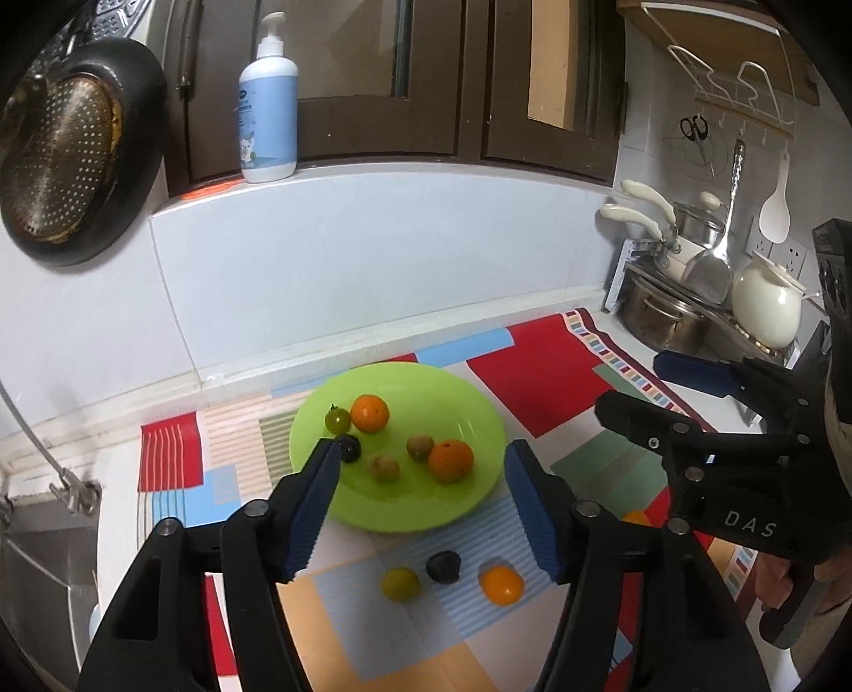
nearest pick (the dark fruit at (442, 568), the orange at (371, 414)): The dark fruit
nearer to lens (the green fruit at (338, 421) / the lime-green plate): The green fruit
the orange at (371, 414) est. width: 0.040 metres
